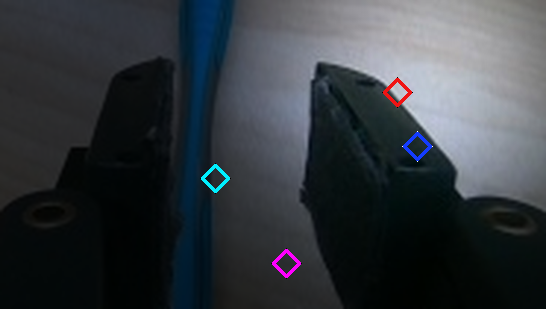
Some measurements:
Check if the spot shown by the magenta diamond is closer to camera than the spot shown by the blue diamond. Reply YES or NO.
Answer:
NO
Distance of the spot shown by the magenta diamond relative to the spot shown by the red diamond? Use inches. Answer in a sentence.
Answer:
It's about 2.1 inches.
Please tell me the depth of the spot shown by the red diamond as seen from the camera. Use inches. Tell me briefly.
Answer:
6.5 inches or so.
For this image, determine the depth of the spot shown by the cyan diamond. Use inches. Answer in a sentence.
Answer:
That's 6.0 inches.
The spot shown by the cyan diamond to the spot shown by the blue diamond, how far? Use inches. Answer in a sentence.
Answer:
That's roughly 3.0 inches.
